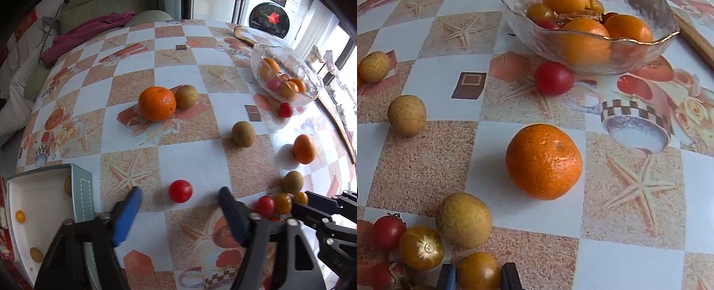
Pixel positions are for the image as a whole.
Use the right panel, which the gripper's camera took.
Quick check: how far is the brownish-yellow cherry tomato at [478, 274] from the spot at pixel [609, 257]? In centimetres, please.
6.8 centimetres
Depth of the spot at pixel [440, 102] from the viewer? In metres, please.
0.168 metres
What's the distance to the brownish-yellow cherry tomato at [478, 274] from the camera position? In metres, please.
0.102 metres
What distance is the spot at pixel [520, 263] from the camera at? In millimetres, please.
120 millimetres
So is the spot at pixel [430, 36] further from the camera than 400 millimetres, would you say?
nope
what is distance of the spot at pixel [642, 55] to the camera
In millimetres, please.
138 millimetres
